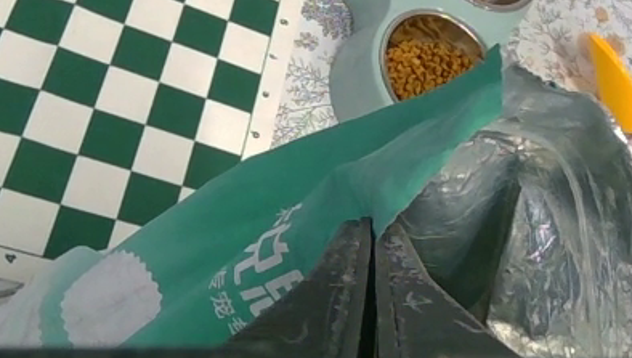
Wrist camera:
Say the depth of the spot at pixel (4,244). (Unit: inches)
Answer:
Maybe 18.1 in.
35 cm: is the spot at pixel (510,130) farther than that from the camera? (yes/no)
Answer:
no
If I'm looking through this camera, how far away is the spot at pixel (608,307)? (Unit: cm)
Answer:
Close to 20.8 cm.
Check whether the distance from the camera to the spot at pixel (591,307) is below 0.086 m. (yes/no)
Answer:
no
